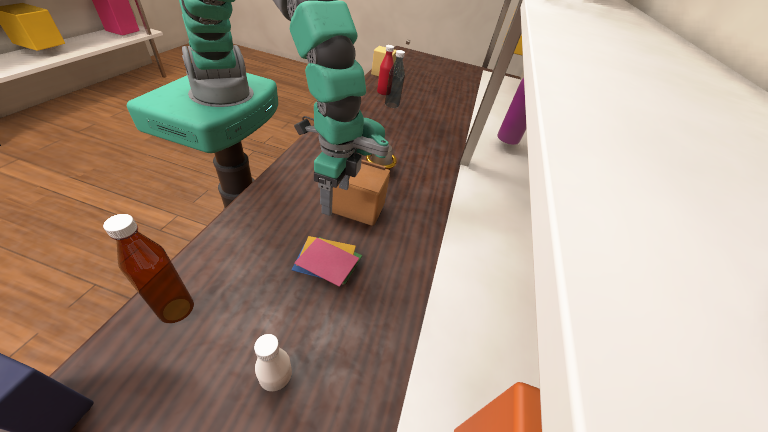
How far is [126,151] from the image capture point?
2.220m

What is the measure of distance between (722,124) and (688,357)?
326 millimetres

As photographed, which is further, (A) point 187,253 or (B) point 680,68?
(A) point 187,253

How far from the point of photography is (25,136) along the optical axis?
2.186 meters

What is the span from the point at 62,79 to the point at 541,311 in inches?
150.59

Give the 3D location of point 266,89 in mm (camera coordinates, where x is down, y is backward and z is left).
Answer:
(-424, -1043, 394)

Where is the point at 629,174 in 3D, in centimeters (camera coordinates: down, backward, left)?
(-2.9, -21.6, -17.0)

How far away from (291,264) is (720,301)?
68.9 cm

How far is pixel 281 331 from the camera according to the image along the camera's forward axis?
2.000 feet

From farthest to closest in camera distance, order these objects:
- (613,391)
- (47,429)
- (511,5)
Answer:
(511,5) → (47,429) → (613,391)

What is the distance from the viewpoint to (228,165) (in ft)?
3.723

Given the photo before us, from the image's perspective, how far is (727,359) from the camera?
12.4 centimetres

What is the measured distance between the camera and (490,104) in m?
0.940

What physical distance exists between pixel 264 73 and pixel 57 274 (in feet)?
8.799

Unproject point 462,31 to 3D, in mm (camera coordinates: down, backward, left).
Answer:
(-1833, -3092, -780)

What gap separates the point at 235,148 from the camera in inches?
43.55

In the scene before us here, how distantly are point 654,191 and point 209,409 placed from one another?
25.29 inches

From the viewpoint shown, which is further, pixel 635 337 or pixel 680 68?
pixel 680 68

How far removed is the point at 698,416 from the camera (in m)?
0.106

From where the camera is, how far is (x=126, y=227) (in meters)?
0.434

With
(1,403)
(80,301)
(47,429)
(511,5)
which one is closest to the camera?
(1,403)

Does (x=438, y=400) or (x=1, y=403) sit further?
(x=438, y=400)

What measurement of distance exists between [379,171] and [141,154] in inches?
88.38
